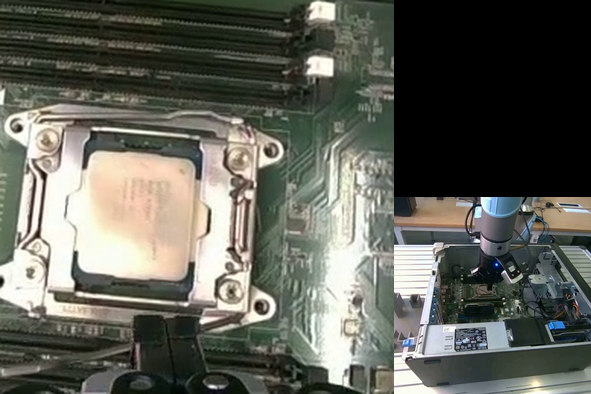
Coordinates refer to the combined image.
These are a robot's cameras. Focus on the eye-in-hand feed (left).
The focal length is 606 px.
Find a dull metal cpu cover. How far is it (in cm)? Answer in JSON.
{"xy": [241, 204], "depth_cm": 21.4}
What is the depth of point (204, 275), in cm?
20.8
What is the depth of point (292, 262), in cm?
21.6
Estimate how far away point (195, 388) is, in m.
0.11
